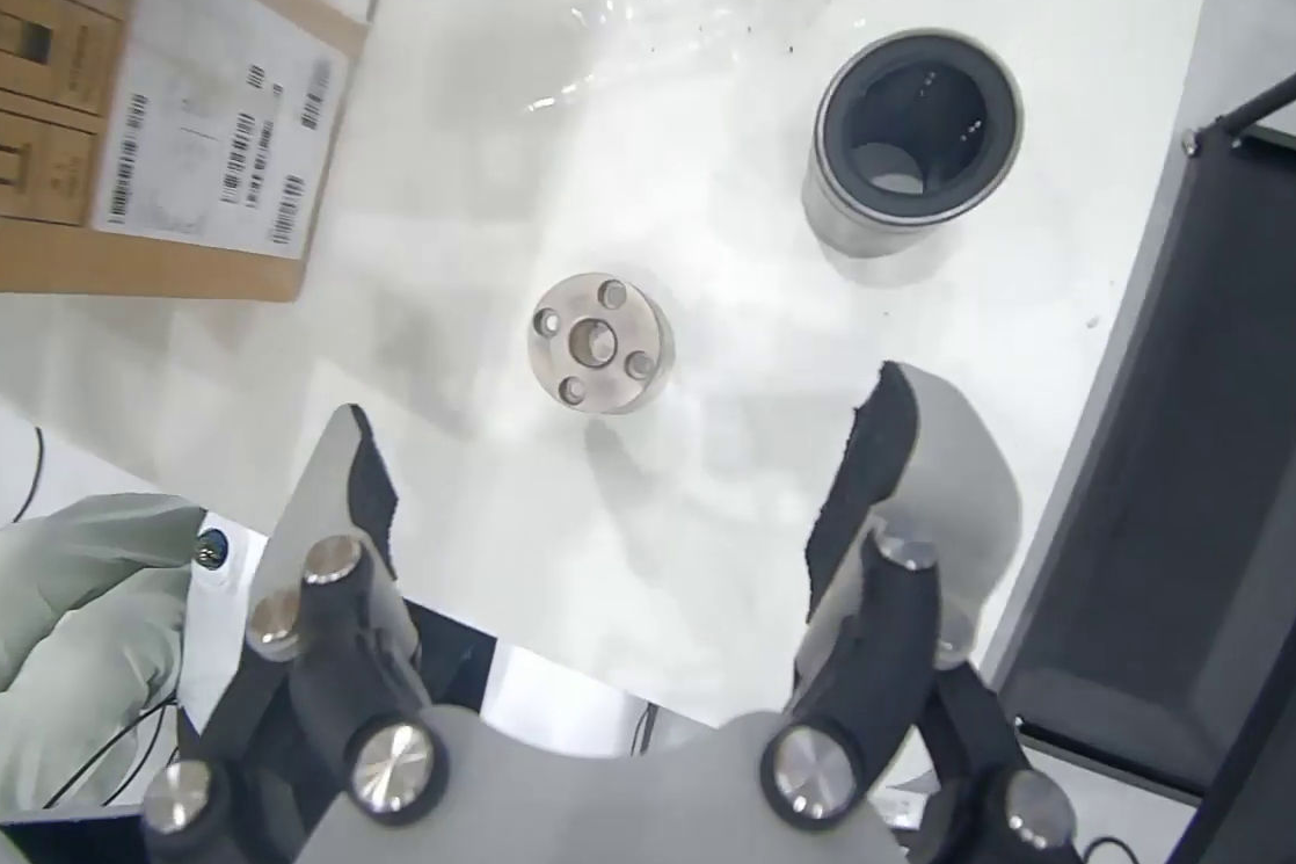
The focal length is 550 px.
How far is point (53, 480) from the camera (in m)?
1.208
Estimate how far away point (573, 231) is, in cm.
24.2
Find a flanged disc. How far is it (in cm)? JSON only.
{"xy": [601, 342], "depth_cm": 23.3}
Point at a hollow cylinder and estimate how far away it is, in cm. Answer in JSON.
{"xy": [911, 139], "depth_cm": 18.1}
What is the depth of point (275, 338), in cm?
29.3
